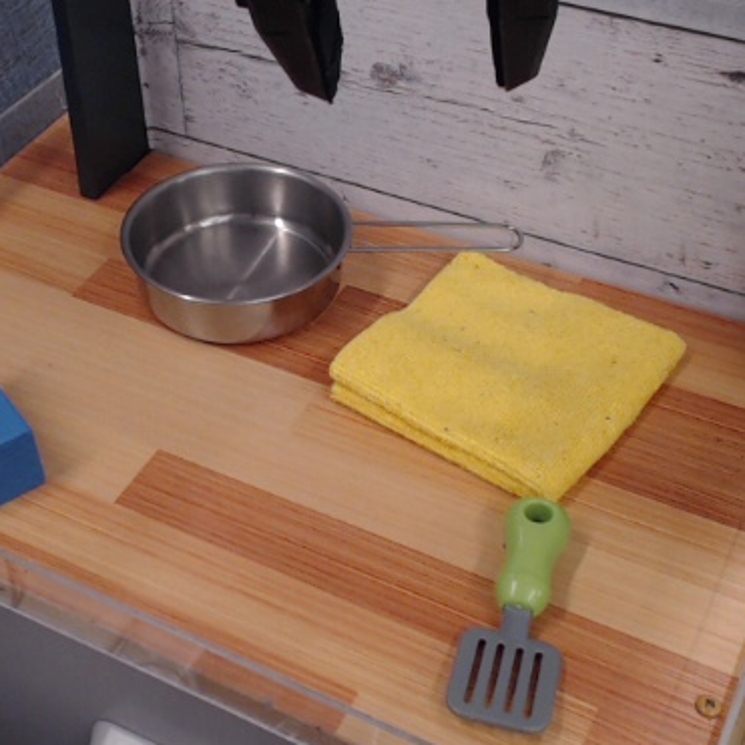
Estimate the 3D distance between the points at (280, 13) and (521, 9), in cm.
6.3
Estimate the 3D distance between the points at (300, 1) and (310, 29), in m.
0.012
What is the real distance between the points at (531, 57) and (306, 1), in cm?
6.3
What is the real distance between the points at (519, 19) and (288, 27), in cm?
6.1
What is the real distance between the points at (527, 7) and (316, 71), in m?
0.065
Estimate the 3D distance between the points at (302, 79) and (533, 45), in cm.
6.7
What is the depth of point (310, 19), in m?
0.331
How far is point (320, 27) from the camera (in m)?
0.343
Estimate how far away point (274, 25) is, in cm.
32.6
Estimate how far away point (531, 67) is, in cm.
33.5
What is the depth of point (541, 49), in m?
0.327
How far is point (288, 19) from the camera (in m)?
0.324
